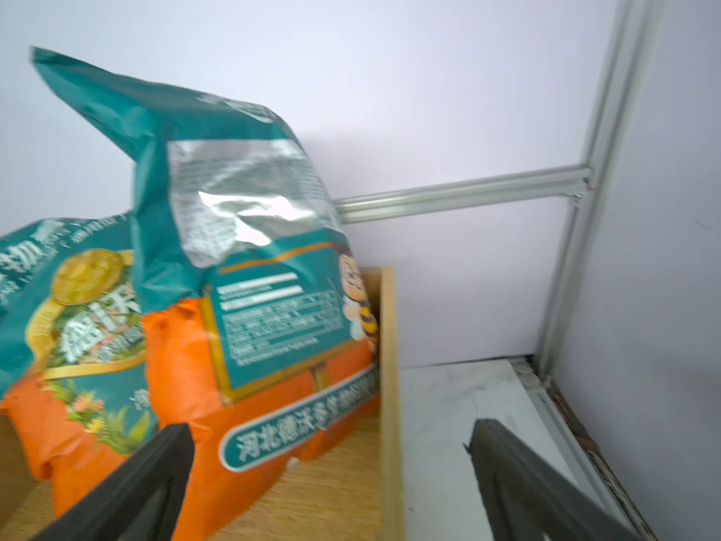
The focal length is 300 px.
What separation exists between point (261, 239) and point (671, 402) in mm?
540

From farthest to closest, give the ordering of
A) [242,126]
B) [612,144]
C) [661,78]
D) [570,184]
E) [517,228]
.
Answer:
[517,228] > [570,184] > [612,144] > [661,78] > [242,126]

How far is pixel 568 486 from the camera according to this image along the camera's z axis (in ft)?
0.24

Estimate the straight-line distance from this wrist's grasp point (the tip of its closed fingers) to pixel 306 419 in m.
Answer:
0.10

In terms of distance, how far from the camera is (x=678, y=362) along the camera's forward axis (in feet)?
1.35

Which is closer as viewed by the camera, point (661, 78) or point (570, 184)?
point (661, 78)

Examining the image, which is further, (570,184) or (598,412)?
(598,412)

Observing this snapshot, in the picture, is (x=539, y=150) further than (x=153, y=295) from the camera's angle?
Yes

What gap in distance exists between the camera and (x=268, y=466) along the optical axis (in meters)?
0.17

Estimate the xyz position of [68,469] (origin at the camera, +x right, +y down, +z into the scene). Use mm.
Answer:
(-192, 122, 181)

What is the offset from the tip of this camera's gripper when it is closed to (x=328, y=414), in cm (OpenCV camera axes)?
(-1.2, 3.8, 10.2)

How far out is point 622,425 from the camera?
51.7cm

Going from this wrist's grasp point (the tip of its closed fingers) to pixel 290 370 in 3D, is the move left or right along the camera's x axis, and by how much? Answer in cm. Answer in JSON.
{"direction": "left", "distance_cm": 3.4}

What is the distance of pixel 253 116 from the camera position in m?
0.23

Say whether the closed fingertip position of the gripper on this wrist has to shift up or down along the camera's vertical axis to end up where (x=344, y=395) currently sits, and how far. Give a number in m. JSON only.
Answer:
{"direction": "down", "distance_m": 0.030}

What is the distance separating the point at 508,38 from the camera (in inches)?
15.78

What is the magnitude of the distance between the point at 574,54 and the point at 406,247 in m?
0.33

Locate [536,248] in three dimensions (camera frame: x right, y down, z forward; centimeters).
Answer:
(30.8, -3.7, 57.6)

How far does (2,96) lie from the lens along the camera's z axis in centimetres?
38.4

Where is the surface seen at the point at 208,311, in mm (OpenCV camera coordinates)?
(-92, 23, 173)

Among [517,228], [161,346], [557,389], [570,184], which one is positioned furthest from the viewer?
[557,389]

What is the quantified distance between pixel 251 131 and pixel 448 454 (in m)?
0.58

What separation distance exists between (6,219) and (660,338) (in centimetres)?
102.7

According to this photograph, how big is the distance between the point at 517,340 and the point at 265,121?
661 mm

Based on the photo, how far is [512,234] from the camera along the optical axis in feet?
1.82

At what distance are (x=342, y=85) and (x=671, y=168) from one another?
0.41m

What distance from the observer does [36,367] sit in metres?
0.19
